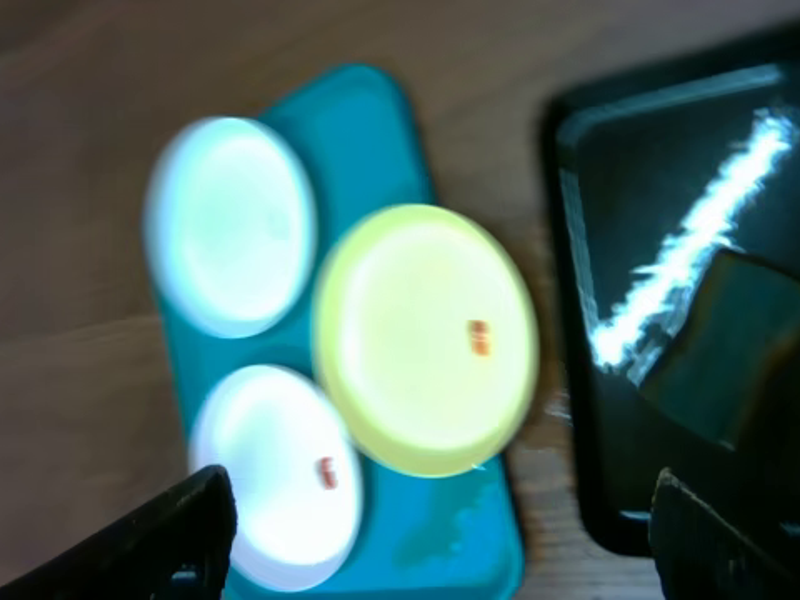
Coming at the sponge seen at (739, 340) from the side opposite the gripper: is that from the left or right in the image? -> right
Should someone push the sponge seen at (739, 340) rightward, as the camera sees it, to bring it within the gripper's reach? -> no
